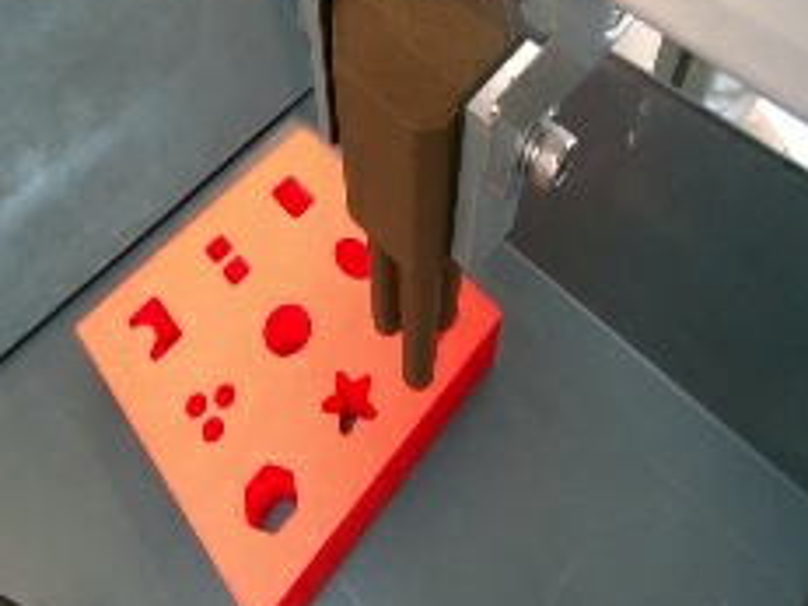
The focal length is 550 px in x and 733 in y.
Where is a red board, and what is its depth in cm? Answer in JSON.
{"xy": [246, 359], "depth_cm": 39.0}
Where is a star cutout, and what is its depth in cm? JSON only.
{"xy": [351, 401], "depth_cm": 39.1}
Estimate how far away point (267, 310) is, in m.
0.41
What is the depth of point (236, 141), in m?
0.55
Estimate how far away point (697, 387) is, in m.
0.41
